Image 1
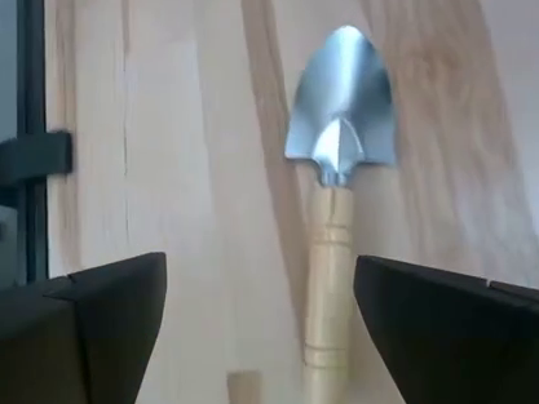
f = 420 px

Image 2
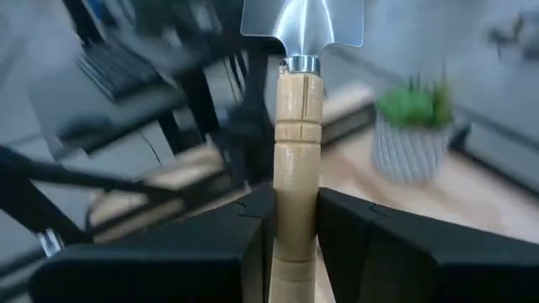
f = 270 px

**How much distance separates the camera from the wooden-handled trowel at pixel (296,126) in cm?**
9.7 cm

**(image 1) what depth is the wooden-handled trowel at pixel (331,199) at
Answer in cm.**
18.1 cm

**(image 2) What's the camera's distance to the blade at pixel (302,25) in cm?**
9.7 cm

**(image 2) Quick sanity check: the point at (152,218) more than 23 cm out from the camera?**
Yes

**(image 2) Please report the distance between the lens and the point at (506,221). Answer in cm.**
45.4 cm

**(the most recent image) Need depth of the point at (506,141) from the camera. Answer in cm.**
176.6 cm

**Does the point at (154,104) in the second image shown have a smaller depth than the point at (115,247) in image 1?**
No

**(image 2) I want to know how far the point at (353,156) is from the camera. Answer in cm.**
60.8 cm

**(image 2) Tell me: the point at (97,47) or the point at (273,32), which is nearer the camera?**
The point at (273,32)

